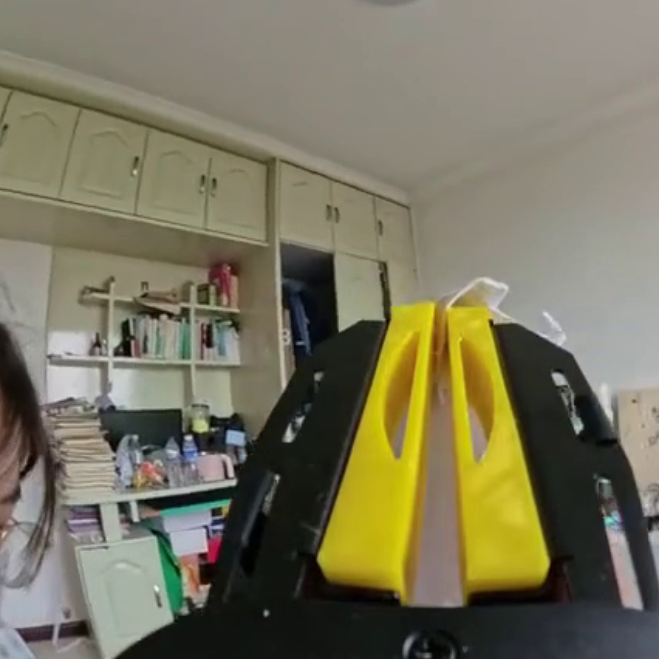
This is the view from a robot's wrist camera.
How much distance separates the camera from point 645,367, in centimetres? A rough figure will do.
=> 234cm
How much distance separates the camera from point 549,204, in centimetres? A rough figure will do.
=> 292cm
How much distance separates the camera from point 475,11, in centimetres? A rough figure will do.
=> 193cm
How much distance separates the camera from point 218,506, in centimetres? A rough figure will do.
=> 266cm
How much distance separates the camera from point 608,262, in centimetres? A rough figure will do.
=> 256cm
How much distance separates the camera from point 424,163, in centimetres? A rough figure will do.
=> 346cm
